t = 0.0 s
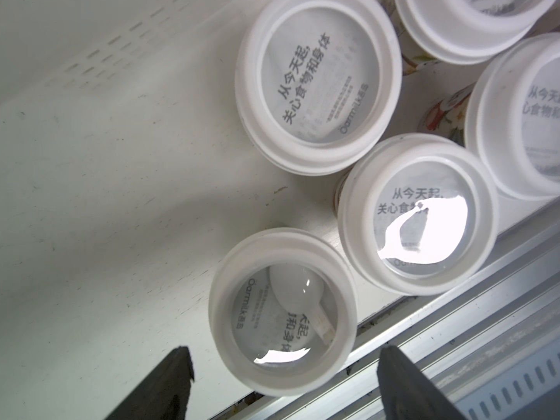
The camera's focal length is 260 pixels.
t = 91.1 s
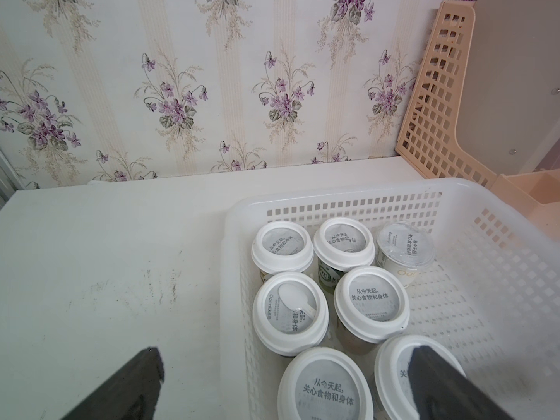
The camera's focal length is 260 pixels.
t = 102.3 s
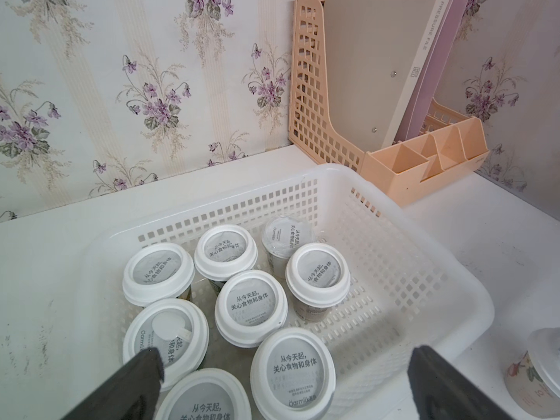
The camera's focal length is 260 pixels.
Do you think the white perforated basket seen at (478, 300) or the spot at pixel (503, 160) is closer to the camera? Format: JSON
{"result": "white perforated basket seen at (478, 300)"}
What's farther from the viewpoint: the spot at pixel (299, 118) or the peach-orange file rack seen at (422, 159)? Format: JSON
{"result": "spot at pixel (299, 118)"}
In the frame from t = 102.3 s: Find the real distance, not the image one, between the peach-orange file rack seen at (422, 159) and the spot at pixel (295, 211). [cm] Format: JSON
{"result_cm": 24.8}
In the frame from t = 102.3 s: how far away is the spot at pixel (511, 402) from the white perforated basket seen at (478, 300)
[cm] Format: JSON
{"result_cm": 12.5}
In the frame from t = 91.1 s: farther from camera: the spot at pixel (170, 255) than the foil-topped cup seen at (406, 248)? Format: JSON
{"result": true}
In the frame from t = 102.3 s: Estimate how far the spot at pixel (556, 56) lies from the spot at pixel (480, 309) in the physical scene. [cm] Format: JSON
{"result_cm": 55.8}
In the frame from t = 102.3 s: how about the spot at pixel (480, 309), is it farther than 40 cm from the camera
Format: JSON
{"result": false}
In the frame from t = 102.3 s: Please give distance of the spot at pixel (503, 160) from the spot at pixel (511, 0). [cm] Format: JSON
{"result_cm": 31.3}
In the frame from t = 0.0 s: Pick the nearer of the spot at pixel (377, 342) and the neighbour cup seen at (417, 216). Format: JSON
{"result": "neighbour cup seen at (417, 216)"}
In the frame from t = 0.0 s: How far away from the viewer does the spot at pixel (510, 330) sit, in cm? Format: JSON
{"result_cm": 21.1}
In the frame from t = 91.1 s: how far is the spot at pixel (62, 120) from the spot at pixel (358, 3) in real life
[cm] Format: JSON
{"result_cm": 55.9}
